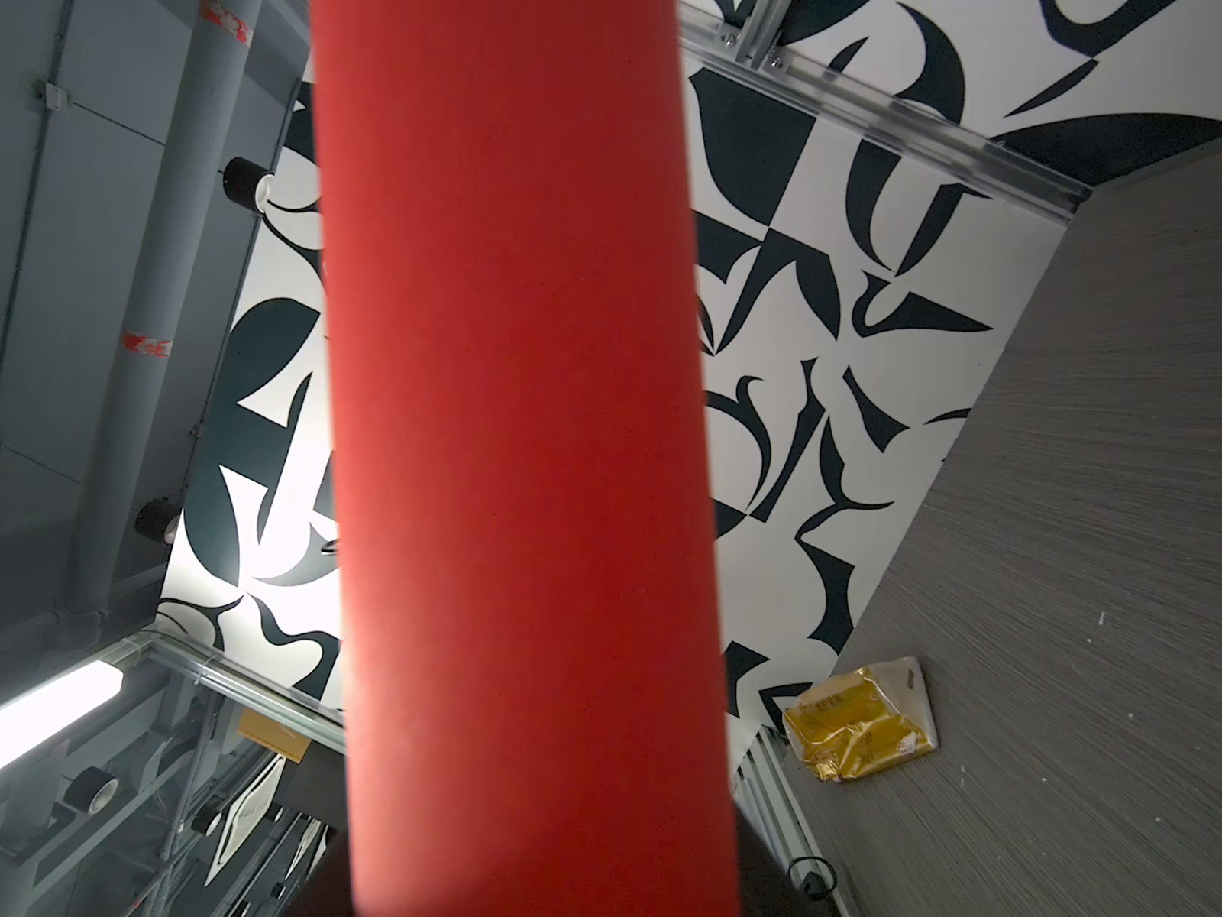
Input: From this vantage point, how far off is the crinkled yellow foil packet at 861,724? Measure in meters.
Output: 0.527 m
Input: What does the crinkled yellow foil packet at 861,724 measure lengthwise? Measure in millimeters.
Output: 151 mm
